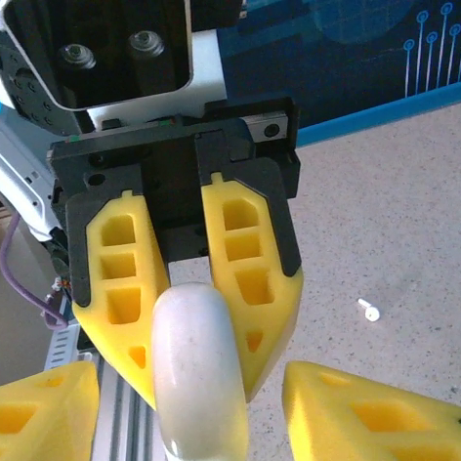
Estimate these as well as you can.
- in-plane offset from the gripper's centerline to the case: 2 mm right; 11 mm up.
